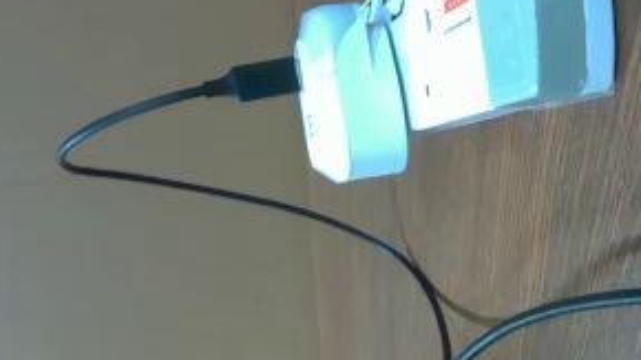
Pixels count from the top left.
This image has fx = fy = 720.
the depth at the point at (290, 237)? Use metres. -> 0.678 m
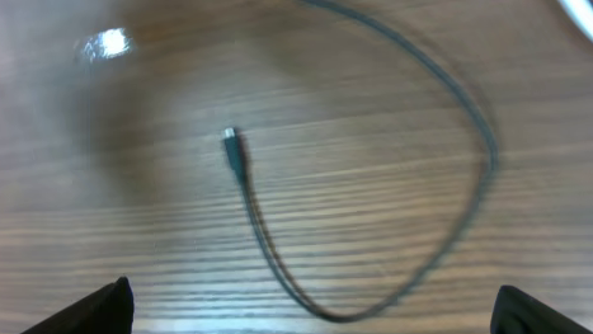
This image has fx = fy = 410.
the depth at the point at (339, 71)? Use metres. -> 0.271 m
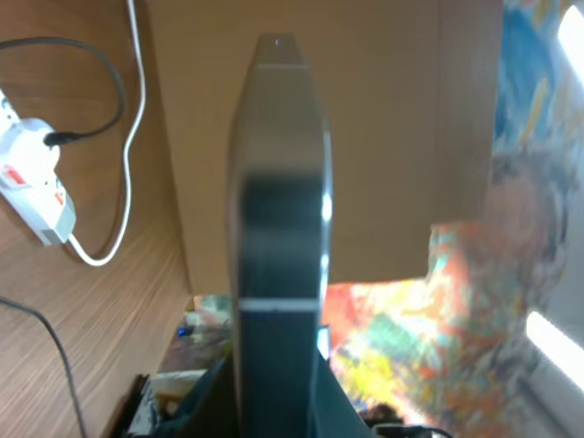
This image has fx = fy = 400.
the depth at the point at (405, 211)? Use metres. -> 1.020 m
